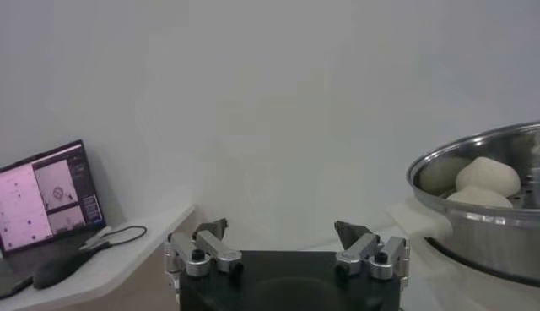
From where this photo was taken, how far away is the laptop located at (x=46, y=194)?
0.755 m
the camera and the steamer wall located at (x=481, y=228) more than 0.4 m apart? (yes/no)
no
Which one is more distant from the lens: the spot at pixel (x=440, y=271) or the spot at pixel (x=390, y=157)?
the spot at pixel (x=390, y=157)
distance from camera to the spot at pixel (x=230, y=204)?
0.735 m
